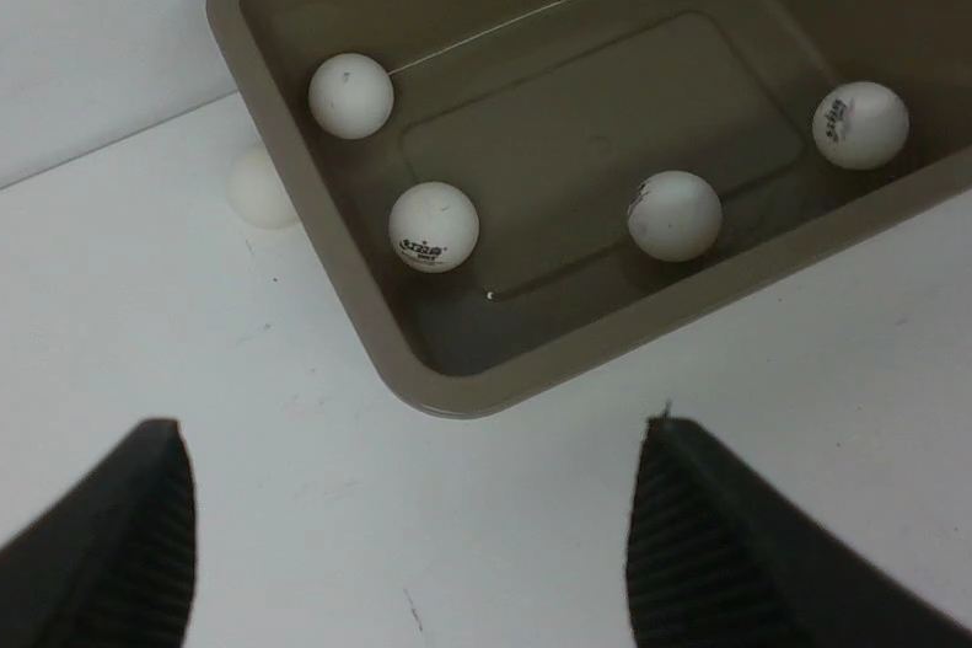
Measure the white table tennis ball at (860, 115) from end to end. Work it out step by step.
Actual size ≈ 3.9 cm
Edges: (860, 81), (860, 169)
Size in pixels = 169 - 81 = 88 px
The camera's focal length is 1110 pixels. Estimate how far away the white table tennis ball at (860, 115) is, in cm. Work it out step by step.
Depth = focal length × actual size / size in pixels = 1110 × 3.9 / 88 = 49.2 cm
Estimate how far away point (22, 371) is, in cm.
49.3
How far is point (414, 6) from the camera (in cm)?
52.7
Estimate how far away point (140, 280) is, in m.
0.511
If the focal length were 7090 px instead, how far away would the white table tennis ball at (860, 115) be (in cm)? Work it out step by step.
Depth = focal length × actual size / size in pixels = 7090 × 3.9 / 88 = 314.2 cm
